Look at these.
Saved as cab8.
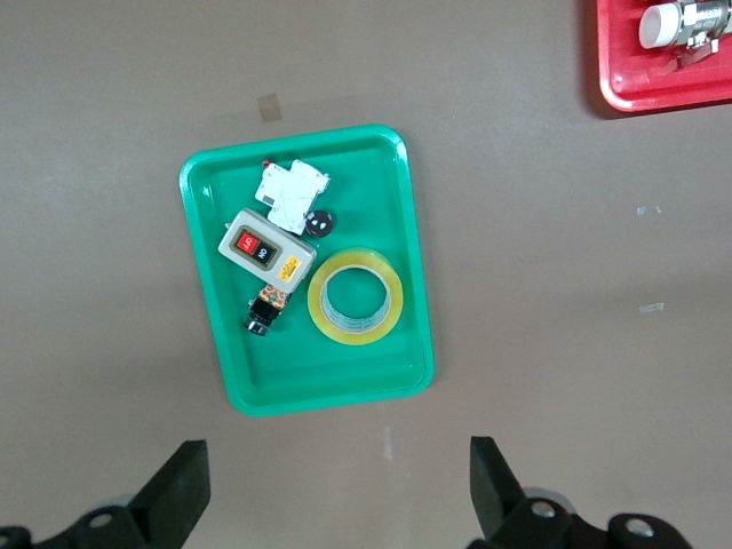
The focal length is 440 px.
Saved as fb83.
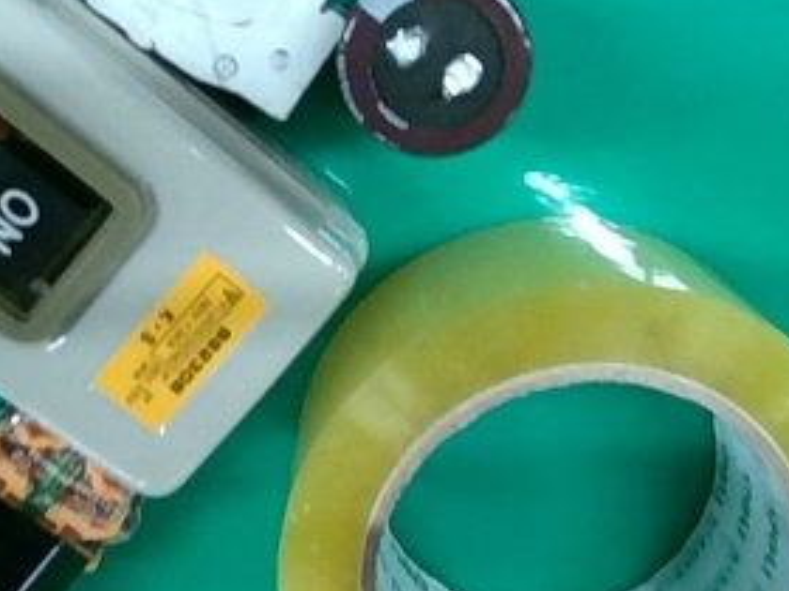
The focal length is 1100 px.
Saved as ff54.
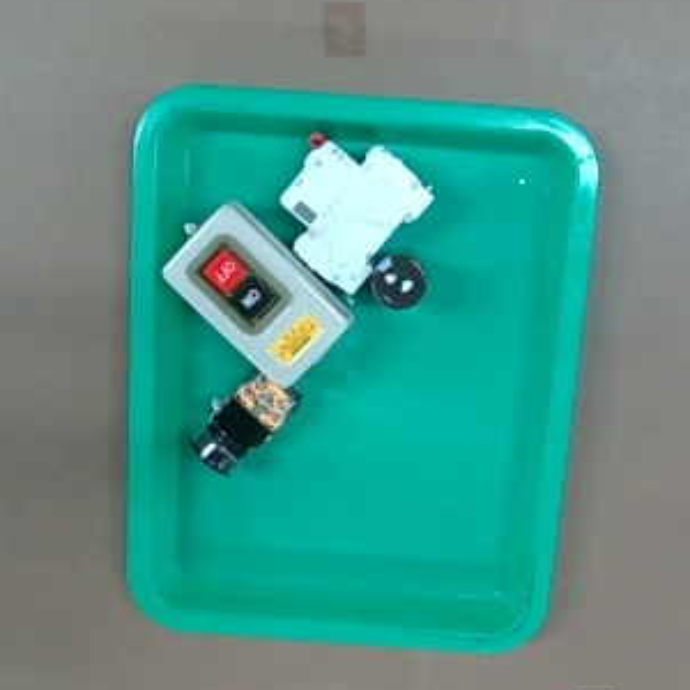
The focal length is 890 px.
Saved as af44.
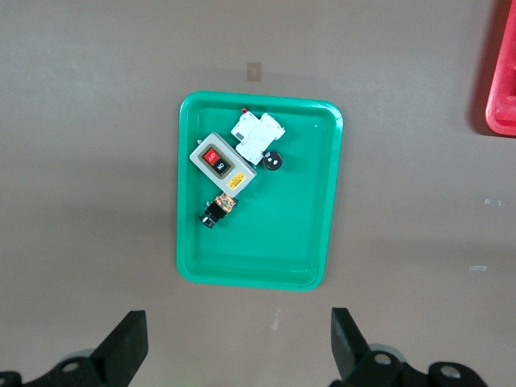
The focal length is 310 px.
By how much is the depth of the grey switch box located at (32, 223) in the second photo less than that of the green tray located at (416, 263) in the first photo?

354mm

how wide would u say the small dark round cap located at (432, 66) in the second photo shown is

approx. 30mm

